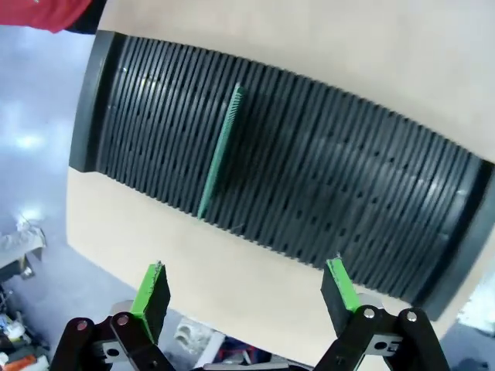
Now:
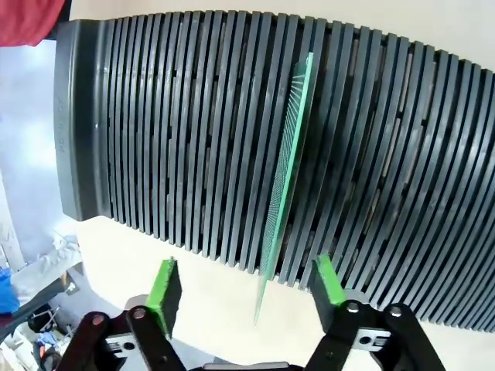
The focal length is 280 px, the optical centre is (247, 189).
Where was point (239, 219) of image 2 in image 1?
[195, 180]
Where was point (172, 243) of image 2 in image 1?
[148, 194]
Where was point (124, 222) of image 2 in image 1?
[114, 177]
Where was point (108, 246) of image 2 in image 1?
[93, 202]
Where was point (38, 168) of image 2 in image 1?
[15, 148]
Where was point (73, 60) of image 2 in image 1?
[104, 58]
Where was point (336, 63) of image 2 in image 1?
[266, 89]
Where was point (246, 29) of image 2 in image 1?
[218, 62]
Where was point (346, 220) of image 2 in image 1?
[262, 185]
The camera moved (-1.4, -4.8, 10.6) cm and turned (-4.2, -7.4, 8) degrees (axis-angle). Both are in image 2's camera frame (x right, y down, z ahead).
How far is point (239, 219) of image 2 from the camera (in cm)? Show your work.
Same point in image 1: (195, 180)
Lens distortion: small
With the camera's turn undone = (195, 180) rotated by (4.2, 7.4, -8) degrees = (229, 164)
Parallax in y = 164 - 219 = -55 px
Pixels from centre = 164 - 189 = -25 px
Depth = (focal length · move down - pixels from centre · move ahead) / parallax = (280 · (-4.8) - (-25) · 10.6) / (-55) = (-1344 - (-265)) / (-55) = -1079 / (-55) = 19.6 cm
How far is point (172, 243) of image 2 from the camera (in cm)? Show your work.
Same point in image 1: (148, 194)
Lens distortion: small
With the camera's turn undone = (148, 194) rotated by (4.2, 7.4, -8) degrees = (187, 184)
Parallax in y = 184 - 243 = -59 px
Pixels from centre = 184 - 189 = -5 px
Depth = (focal length · move down - pixels from centre · move ahead) / parallax = (280 · (-4.8) - (-5) · 10.6) / (-59) = (-1344 - (-53)) / (-59) = -1291 / (-59) = 21.9 cm
